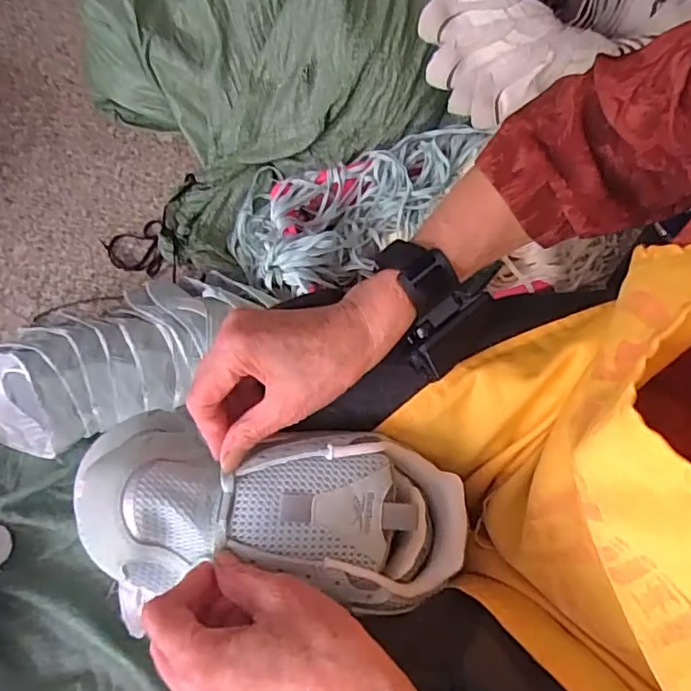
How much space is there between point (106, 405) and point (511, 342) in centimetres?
54.2

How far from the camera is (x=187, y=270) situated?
0.94 metres

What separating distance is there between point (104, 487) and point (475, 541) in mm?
255

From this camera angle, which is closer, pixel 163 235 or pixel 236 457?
pixel 236 457

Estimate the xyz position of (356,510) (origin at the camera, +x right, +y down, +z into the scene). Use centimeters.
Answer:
(0.7, 10.1, 35.7)

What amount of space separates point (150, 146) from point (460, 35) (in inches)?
24.58

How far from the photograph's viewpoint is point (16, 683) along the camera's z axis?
717 millimetres

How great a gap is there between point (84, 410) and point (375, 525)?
50.8 centimetres

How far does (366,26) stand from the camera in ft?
2.43

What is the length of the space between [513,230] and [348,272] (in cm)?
49.1

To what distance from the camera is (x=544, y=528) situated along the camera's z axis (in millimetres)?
353

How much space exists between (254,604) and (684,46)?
14.50 inches

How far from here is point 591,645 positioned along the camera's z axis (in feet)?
1.08

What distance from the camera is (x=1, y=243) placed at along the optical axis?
0.98 metres

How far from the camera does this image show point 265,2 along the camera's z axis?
2.664 feet

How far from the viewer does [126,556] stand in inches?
14.21

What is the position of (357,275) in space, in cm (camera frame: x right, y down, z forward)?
(1.9, -10.9, 84.1)

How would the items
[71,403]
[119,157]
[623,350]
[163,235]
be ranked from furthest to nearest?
[119,157] → [163,235] → [71,403] → [623,350]

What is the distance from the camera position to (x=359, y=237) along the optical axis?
32.77 inches

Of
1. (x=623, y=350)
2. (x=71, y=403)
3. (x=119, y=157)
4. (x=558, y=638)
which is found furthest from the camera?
(x=119, y=157)

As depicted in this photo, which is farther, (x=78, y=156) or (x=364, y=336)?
(x=78, y=156)

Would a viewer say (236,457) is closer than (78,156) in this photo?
Yes

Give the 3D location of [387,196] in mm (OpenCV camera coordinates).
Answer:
(66, -232, 836)
